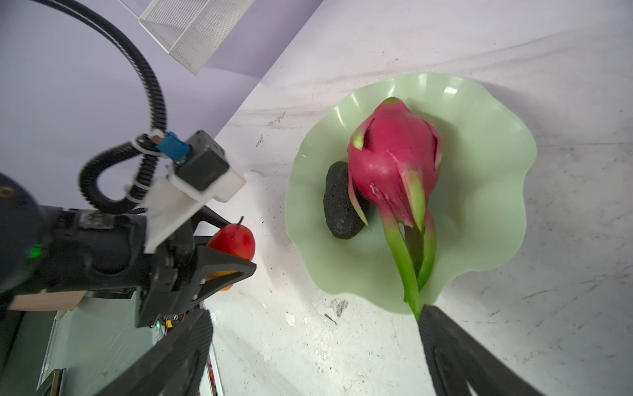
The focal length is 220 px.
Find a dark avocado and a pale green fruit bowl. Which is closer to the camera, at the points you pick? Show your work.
Dark avocado: pixel (344, 221), depth ≈ 23.2 cm
Pale green fruit bowl: pixel (478, 208), depth ≈ 17.9 cm
Comparison: 17.9 < 23.2
Closer to the camera: pale green fruit bowl
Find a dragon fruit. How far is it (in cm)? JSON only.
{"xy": [394, 149], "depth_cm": 18.4}
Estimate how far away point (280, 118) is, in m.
0.455
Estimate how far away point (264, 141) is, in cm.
45.5
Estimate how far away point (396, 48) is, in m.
0.357
